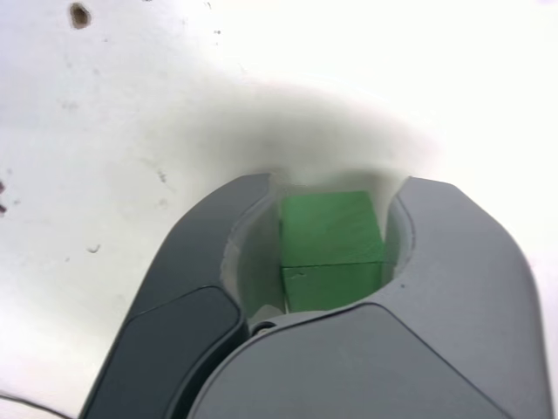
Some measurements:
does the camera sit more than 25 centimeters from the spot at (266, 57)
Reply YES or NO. NO.
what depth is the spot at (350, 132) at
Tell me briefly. It's roughly 17.4 centimeters from the lens.
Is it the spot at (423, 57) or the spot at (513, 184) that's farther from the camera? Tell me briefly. The spot at (513, 184) is more distant.
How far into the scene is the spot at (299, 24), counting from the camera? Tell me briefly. 15.2 centimeters or so.
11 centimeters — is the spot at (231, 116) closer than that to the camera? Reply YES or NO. NO.
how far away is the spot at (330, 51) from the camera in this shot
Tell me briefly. About 15.7 centimeters from the camera.
